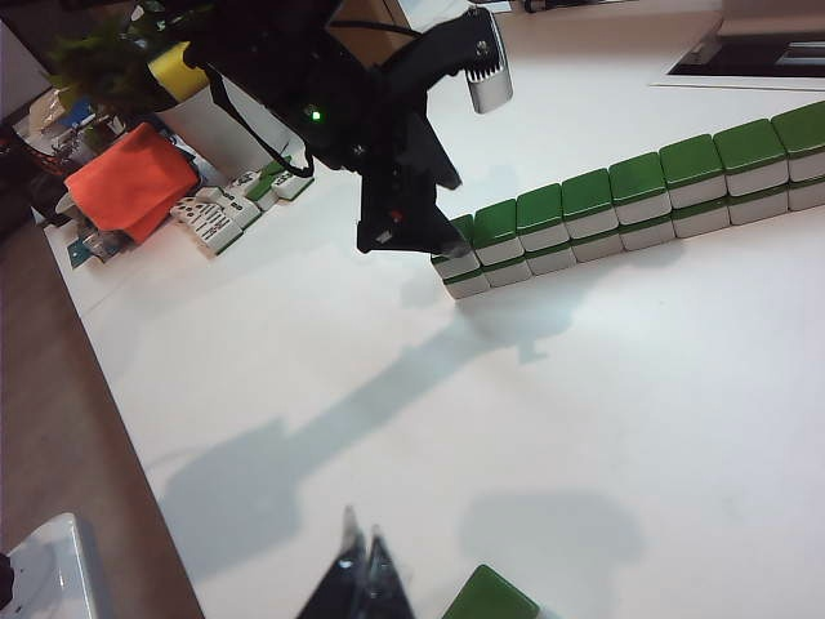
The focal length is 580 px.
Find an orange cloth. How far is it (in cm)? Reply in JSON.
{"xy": [126, 187], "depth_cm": 85.9}
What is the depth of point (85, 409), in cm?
205.9
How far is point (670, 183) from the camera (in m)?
0.369
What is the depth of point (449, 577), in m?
0.309
